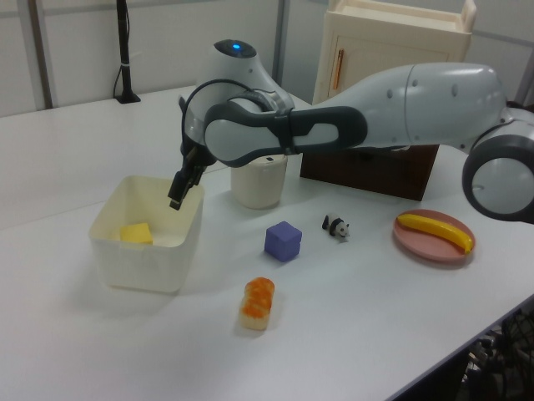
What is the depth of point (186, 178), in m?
0.929
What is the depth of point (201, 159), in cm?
93.3
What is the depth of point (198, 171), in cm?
97.2
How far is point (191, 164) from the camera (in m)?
0.943
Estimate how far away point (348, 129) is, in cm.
68.2
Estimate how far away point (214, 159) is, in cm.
95.0
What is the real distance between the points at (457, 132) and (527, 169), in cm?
11.1
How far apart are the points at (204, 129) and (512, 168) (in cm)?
42.5
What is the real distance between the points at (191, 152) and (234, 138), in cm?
20.5
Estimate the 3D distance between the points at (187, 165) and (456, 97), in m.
0.501
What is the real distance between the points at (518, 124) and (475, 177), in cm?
10.3
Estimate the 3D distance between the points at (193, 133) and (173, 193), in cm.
13.3
